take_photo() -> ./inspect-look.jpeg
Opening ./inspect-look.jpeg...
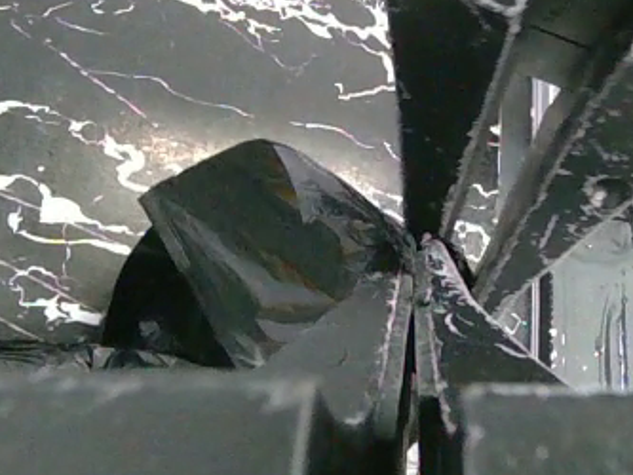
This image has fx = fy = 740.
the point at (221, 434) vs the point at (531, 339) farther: the point at (531, 339)
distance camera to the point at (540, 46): 142 mm
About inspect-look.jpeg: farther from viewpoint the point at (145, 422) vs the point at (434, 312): the point at (434, 312)
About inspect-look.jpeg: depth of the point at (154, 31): 422 mm
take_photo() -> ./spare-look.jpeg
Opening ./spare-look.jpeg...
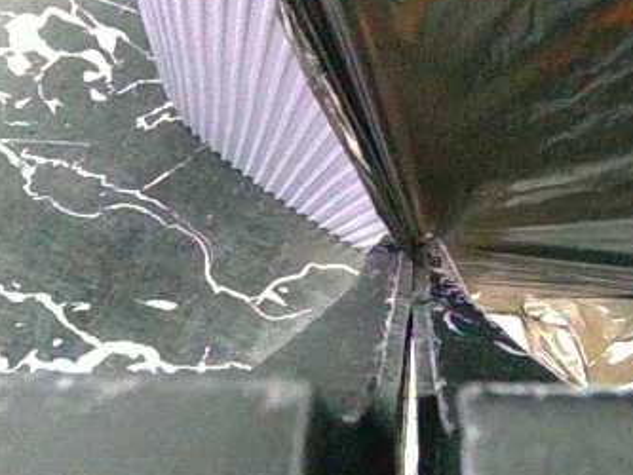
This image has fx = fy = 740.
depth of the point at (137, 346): 293 mm
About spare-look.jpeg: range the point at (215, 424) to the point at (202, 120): 252 mm
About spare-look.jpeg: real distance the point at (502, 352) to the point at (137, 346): 224 mm
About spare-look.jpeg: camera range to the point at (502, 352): 89 mm
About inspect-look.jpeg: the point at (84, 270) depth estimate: 373 mm
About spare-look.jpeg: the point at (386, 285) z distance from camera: 120 mm
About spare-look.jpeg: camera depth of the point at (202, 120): 282 mm
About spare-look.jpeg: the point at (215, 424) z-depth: 39 mm
